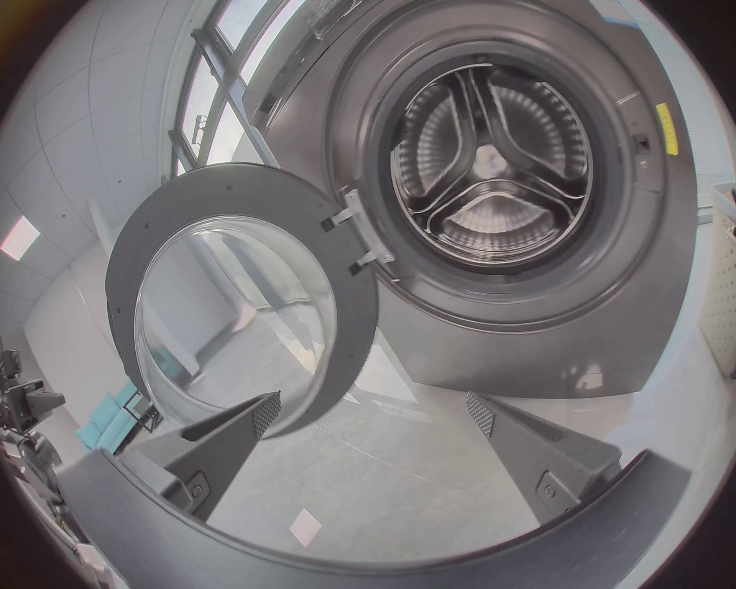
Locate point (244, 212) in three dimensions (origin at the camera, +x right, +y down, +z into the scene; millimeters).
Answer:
(-155, -103, 216)

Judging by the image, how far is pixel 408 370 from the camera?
1.668 feet

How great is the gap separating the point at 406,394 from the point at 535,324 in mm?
436

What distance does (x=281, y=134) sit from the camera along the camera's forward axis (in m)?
0.266

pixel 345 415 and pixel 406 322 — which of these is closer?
pixel 406 322

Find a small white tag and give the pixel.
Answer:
(305, 528)

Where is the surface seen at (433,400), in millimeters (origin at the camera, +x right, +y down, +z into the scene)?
(178, 289, 492)

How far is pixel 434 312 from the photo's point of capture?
0.330 m

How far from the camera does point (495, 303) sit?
250mm

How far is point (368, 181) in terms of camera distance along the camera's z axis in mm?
244

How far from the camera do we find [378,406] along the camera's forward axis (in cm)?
57.1

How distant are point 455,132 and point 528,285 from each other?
37.5 cm

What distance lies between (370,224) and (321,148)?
0.461ft

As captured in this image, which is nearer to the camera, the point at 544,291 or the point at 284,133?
the point at 544,291

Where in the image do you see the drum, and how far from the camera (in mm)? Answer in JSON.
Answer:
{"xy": [490, 161], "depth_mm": 347}

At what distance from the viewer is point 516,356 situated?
28.7 centimetres

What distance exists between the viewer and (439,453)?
0.362m

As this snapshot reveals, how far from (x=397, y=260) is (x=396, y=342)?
0.734 feet

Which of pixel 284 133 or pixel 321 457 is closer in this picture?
pixel 284 133
